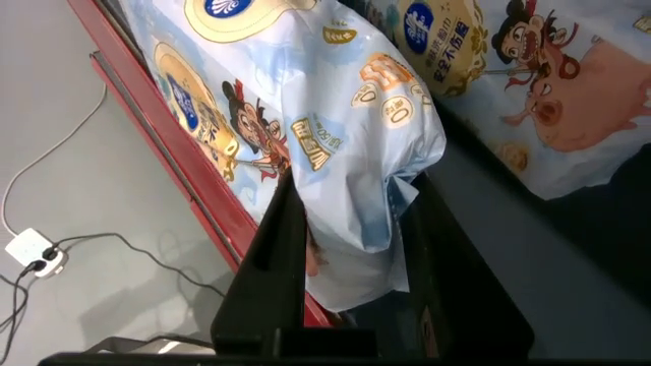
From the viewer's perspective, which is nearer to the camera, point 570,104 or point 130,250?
point 570,104

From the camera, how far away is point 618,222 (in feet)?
0.719

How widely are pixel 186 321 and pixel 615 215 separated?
1230 millimetres

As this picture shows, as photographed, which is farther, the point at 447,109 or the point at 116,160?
the point at 116,160

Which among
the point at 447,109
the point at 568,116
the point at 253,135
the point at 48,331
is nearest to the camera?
the point at 253,135

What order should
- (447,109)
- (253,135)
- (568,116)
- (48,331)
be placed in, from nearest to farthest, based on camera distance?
1. (253,135)
2. (568,116)
3. (447,109)
4. (48,331)

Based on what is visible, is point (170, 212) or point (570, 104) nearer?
point (570, 104)

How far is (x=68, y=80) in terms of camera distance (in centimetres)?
162.3

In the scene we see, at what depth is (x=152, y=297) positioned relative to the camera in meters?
1.190

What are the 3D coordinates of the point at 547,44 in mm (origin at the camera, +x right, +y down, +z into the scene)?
(113, -70, 169)

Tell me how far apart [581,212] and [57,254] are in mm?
1659

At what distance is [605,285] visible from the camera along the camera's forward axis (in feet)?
0.655

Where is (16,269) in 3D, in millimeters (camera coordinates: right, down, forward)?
(-1212, 345, 1298)

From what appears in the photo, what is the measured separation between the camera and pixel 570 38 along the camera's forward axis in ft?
0.524

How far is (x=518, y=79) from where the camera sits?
0.192m

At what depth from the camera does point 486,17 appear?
0.616 feet

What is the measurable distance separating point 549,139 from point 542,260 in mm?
75

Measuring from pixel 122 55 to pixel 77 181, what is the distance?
4.657ft

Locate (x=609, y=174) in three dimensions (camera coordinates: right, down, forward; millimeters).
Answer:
(186, -5, 216)

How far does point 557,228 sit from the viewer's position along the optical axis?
216 millimetres

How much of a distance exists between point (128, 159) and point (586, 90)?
160.2 cm

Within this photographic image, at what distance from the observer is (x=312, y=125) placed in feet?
0.335

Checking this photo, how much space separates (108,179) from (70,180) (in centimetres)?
17.6
